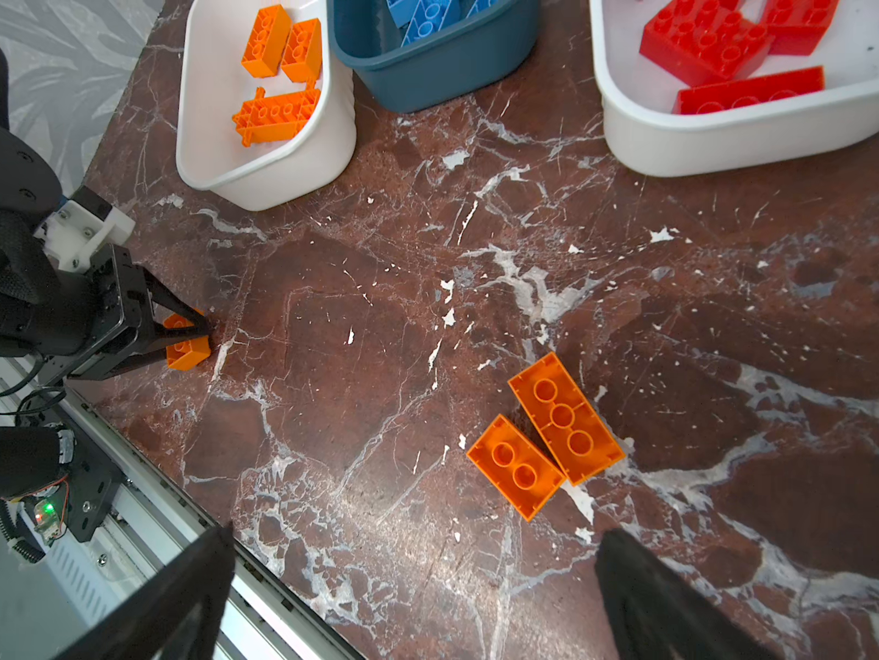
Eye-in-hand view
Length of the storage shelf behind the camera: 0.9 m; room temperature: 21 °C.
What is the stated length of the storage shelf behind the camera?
The stated length of the storage shelf is 0.9 m.
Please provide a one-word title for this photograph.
Sorting
how wide the short brick at (516, 466) is? A rough figure will do.
roughly 3 cm
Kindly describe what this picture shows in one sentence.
A black robotic gripper holds an orange toy brick at the left of a brown marbled surface, on which two more orange bricks lie near containers of orange, blue and red bricks.
